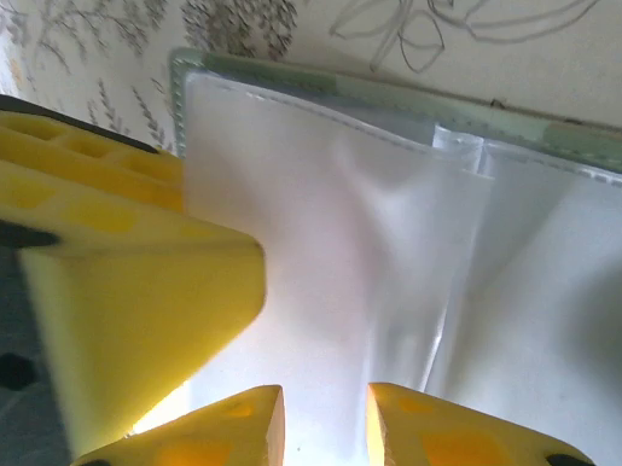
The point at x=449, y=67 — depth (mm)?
~79 mm

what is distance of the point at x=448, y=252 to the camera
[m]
~0.088 m

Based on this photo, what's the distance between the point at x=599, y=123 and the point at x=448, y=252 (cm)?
~3.3 cm

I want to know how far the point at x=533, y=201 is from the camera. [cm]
~7.6 cm

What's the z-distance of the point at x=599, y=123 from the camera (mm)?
~66 mm

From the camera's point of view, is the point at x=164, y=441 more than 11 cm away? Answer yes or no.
no

